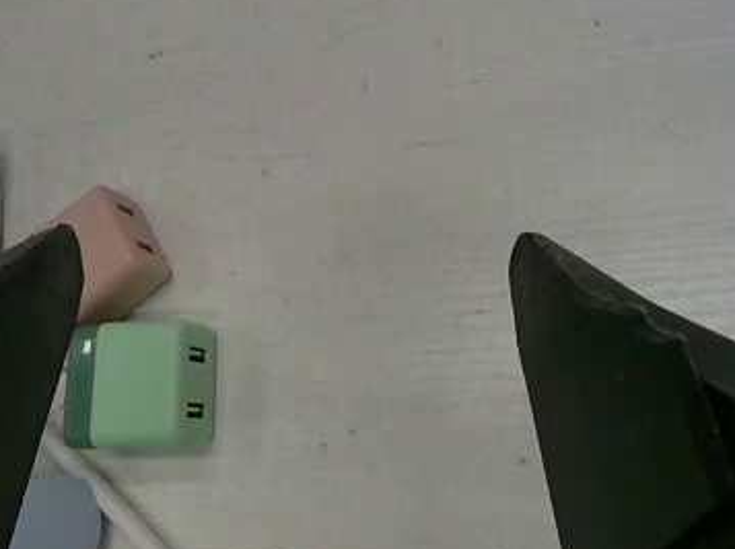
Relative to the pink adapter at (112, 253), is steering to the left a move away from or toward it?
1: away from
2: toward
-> 2
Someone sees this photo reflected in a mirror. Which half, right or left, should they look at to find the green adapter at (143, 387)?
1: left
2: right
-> 2
